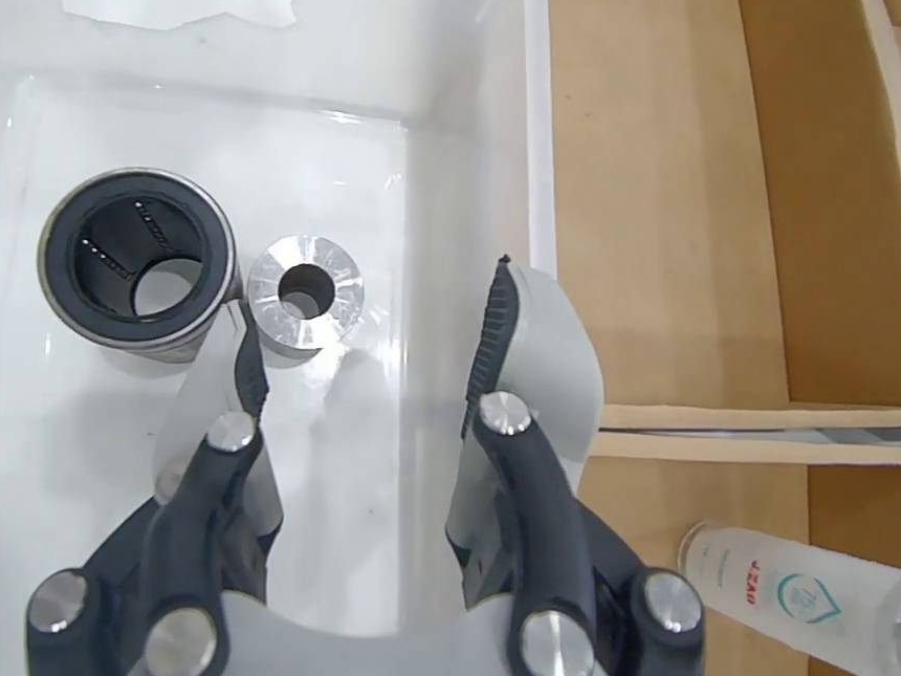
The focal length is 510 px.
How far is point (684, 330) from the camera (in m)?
0.25
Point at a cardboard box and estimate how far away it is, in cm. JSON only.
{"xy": [778, 218], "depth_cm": 27.2}
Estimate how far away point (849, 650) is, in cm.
15.5
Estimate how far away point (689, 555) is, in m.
0.23
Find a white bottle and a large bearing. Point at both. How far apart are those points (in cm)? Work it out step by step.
White bottle: at (899, 629), depth ≈ 14.3 cm
Large bearing: at (131, 237), depth ≈ 16.3 cm
Difference across the image ≈ 27.7 cm
Depth difference = 16.3 - 14.3 = 2.0 cm
Straight-line distance = √(difference across the image² + depth difference²) = √(27.7² + 2.0²) = 27.8 cm
